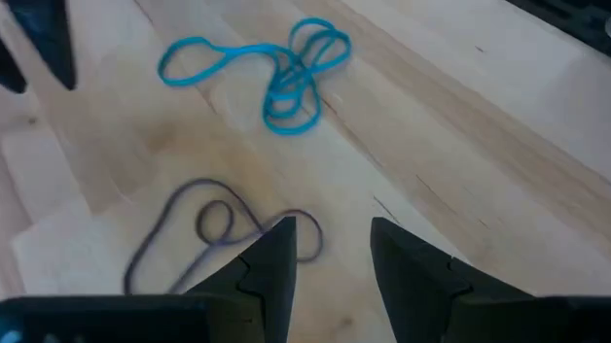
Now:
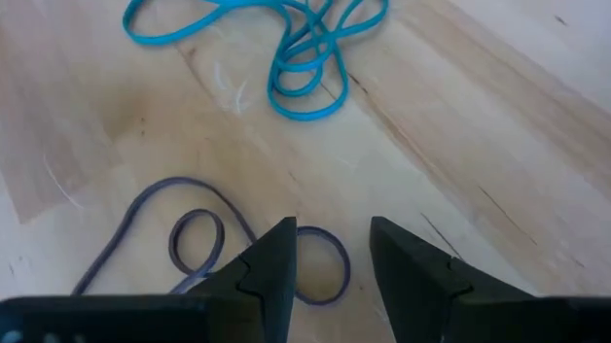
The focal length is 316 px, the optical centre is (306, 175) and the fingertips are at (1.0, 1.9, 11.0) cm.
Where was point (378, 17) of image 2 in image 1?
[344, 56]
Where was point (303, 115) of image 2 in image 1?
[288, 130]
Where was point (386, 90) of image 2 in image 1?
[349, 109]
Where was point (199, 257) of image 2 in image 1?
[216, 233]
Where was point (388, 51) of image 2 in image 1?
[351, 79]
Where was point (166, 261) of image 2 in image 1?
[193, 237]
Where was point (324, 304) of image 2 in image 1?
[306, 261]
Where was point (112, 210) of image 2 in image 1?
[154, 204]
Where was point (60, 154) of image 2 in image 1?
[117, 167]
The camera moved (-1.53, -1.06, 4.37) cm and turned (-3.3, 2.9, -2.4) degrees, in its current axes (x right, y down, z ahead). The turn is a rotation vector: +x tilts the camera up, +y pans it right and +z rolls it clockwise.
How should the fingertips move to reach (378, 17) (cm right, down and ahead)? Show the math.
Match in image 1: (344, 56)
Lens distortion: small
Corrected for the turn = (344, 56) rotated by (3.3, -2.9, 2.4) degrees = (334, 37)
Shift in x = 334 - 378 = -44 px
Pixels from centre = 334 - 306 = 28 px
Depth = (focal length · move right - pixels from centre · move ahead) / shift = (316 · (-1.53) - 28 · 4.37) / (-44) = (-483.48 - 122.36) / (-44) = -605.84 / (-44) = 13.8 cm
Right of the camera = (x - centre x) · depth / focal length = (378 - 306) · 13.8 / 316 = 3.1 cm
Down from the camera = (y - centre y) · depth / focal length = (17 - 175) · 13.8 / 316 = -6.9 cm
From the fingertips = (right, down, depth) - fingertips = (3.1, -6.9, 13.8) - (1.0, 1.9, 11.0) = (2.1, -8.8, 2.8) cm
Between the fingers? no
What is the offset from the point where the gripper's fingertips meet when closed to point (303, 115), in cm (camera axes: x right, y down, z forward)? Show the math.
Match in image 1: (288, 130)
Lens distortion: small
Corrected for the turn = (288, 130) rotated by (3.3, -2.9, 2.4) degrees = (274, 110)
Shift in x = 274 - 303 = -29 px
Pixels from centre = 274 - 306 = -32 px
Depth = (focal length · move right - pixels from centre · move ahead) / shift = (316 · (-1.53) - (-32) · 4.37) / (-29) = (-483.48 - (-139.84)) / (-29) = -343.64 / (-29) = 11.8 cm
Right of the camera = (x - centre x) · depth / focal length = (303 - 306) · 11.8 / 316 = -0.1 cm
Down from the camera = (y - centre y) · depth / focal length = (115 - 175) · 11.8 / 316 = -2.2 cm
From the fingertips = (right, down, depth) - fingertips = (-0.1, -2.2, 11.8) - (1.0, 1.9, 11.0) = (-1.1, -4.1, 0.8) cm
Between the fingers? no
